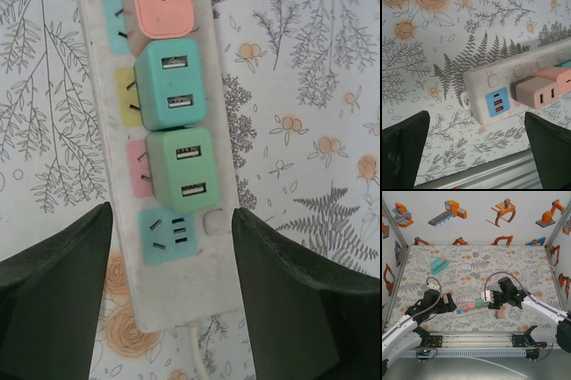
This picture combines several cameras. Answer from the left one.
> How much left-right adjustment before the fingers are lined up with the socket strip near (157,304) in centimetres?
0.9 centimetres left
